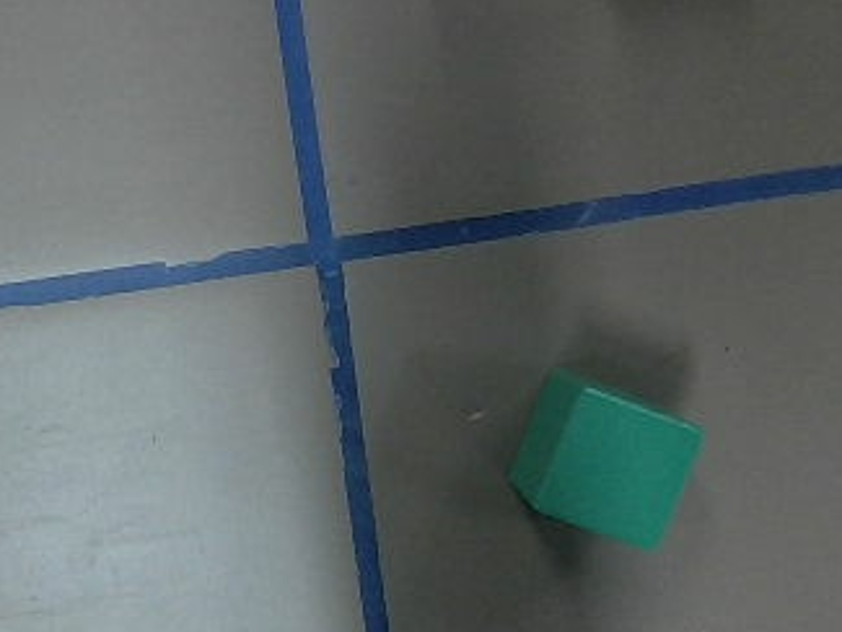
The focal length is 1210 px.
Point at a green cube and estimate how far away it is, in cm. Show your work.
Pixel: (607, 459)
Edge pixels: (528, 432), (680, 492)
Size in the image = sqrt((680 - 528)**2 + (492 - 432)**2) = 163 px
Physical size ~ 6.0 cm
Depth = focal length * physical size / size in the image = 1210 * 6.0 / 163 = 44.5 cm
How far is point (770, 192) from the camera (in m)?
0.475
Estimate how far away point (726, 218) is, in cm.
47.6
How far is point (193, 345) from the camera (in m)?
0.481
